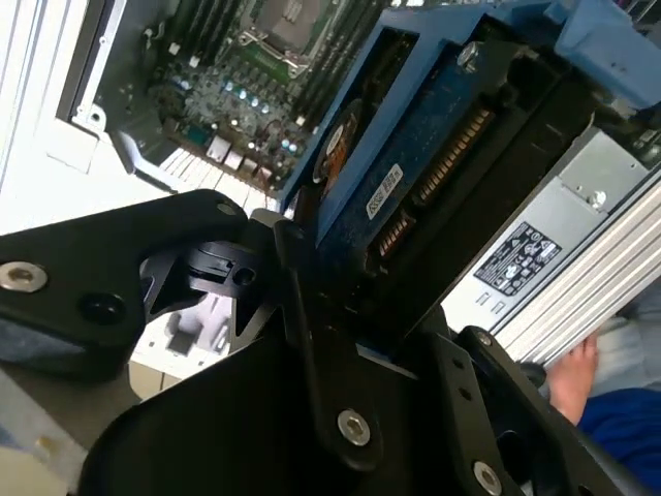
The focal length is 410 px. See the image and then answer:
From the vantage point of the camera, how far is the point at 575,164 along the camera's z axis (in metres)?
0.320

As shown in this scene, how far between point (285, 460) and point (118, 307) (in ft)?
0.118

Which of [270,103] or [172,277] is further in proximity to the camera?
[270,103]

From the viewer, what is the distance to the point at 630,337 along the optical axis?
90.1cm

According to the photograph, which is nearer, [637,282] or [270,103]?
[270,103]

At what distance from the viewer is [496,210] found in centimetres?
8.9

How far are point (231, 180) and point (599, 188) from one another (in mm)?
343

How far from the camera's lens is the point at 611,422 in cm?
81.7

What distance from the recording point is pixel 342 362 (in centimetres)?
7.5

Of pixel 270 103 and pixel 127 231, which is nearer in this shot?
pixel 127 231

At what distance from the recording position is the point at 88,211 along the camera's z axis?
1.652ft

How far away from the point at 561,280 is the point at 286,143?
11.92 inches

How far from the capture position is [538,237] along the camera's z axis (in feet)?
1.146

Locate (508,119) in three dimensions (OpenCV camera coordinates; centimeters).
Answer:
(3.7, -2.7, 8.4)

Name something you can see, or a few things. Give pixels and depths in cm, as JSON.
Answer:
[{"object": "disk", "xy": [413, 176], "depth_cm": 9.7}]

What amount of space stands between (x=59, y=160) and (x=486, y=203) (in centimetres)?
32.3

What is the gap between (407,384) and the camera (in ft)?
0.296

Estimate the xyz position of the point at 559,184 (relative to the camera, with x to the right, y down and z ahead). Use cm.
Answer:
(18.4, -5.4, 32.7)
